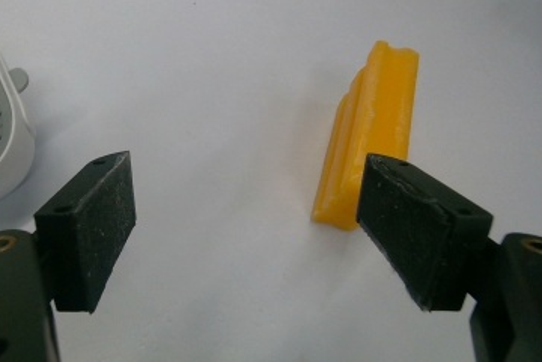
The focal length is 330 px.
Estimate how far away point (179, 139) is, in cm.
25.2
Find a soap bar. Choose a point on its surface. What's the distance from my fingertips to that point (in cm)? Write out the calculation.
Where the fingertips would meet: at (240, 167), depth ≈ 10.8 cm
Soap bar: at (365, 131), depth ≈ 18.0 cm
Forward = object depth − fingertip depth = 18.0 − 10.8 = 7.2 cm
Right of the fingertips ≈ 7.2 cm
Down from the fingertips ≈ -2.2 cm
Total distance = √(forward² + right² + down²) = √(7.2² + 7.2² + (-2.2)²) = 10.4 cm
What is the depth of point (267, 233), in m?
0.225
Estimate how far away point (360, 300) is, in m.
0.209
